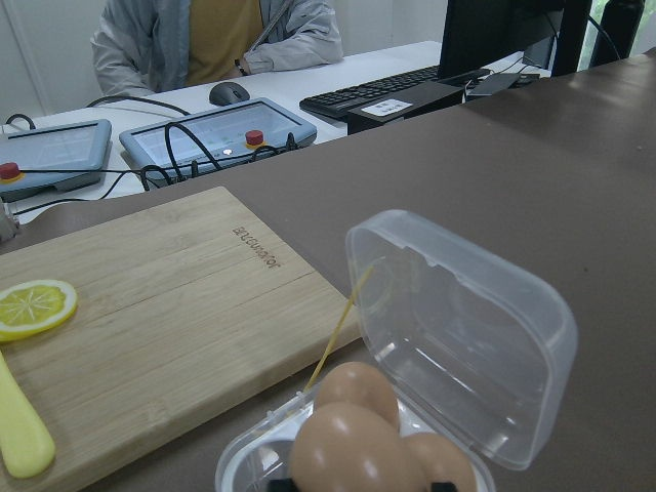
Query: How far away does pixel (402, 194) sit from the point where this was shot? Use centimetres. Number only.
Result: 49.7
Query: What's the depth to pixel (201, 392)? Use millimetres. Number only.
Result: 279
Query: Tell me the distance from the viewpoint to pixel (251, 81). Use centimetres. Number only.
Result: 119.4
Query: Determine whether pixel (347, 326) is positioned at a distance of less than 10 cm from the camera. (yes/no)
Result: No
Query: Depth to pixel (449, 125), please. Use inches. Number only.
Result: 25.4
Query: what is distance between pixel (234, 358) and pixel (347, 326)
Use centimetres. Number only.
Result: 7.7
